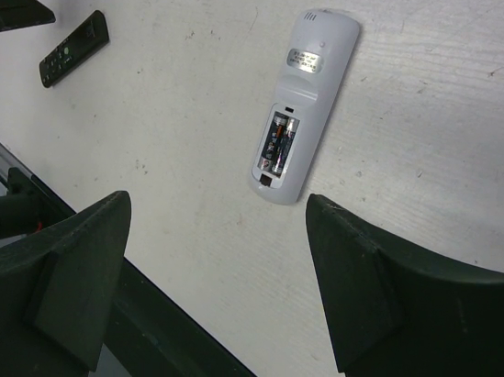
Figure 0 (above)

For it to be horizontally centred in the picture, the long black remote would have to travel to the right.
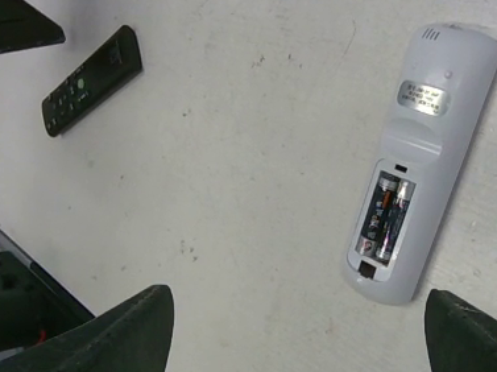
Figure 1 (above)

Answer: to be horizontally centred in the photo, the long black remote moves right.
